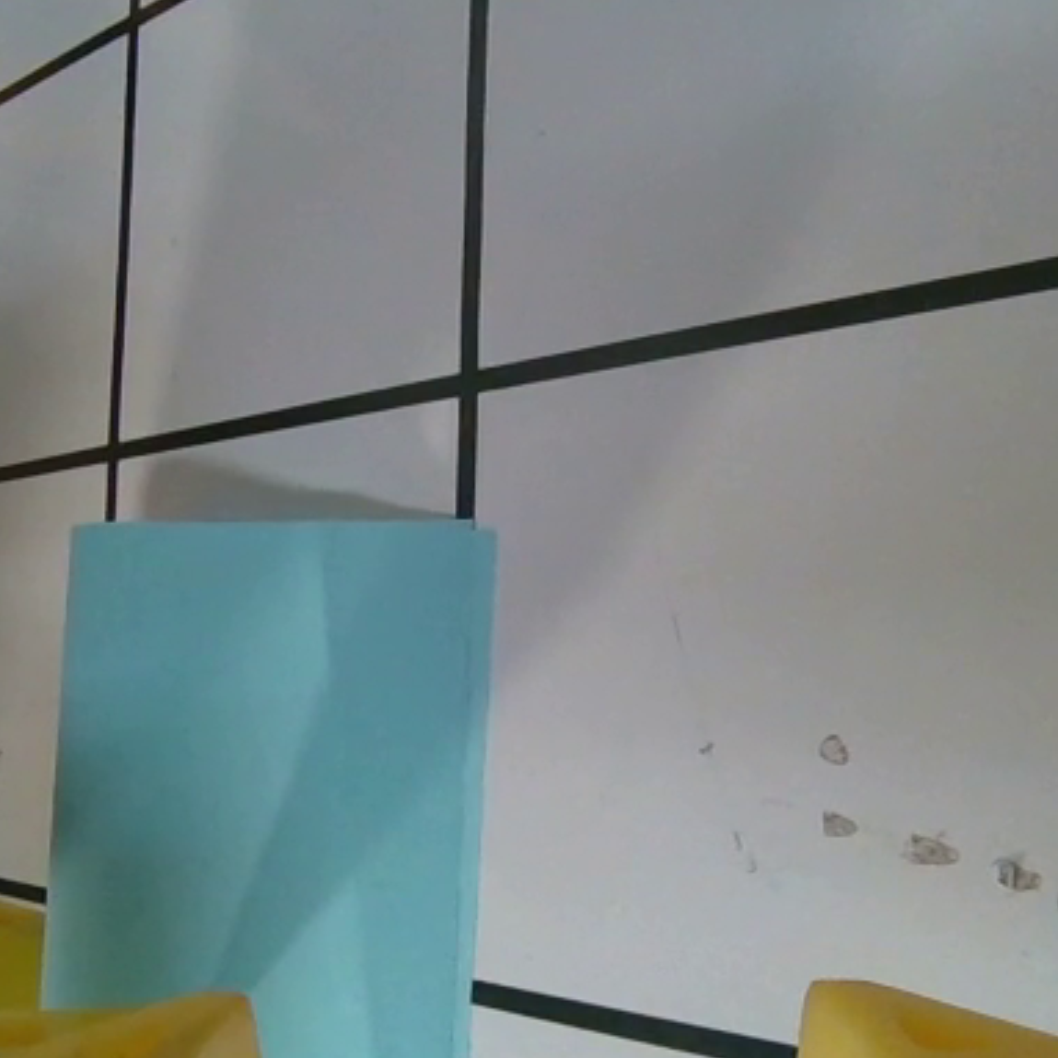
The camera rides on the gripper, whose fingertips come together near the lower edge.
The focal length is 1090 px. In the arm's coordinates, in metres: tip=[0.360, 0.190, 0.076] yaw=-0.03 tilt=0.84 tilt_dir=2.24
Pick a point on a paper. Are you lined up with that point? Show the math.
Paper: at (274, 680)
Where the gripper would land if it went straight down: (804, 956)
Error right in the picture ≈ -0.094 m
Error up in the picture ≈ 0.044 m
Picture right, in the arm's axes = (cos(yaw), sin(yaw)) = (cos(-0.03), sin(-0.03)) = (1.000, -0.030)
Picture up, in the arm's axes = (-sin(yaw), cos(yaw)) = (0.030, 1.000)
Move = error right * picture right + error up * picture up = -0.094 * (1.000, -0.030) + 0.044 * (0.030, 1.000) = (-0.093, 0.047) m
Target = tip + move = (0.360, 0.190) + (-0.093, 0.047) = (0.267, 0.237) m
Length of the move = sqrt((-0.093)^2 + 0.047^2) = 0.104 m
Lined up (within 0.02 m)? 0.104 >= 0.02, so no
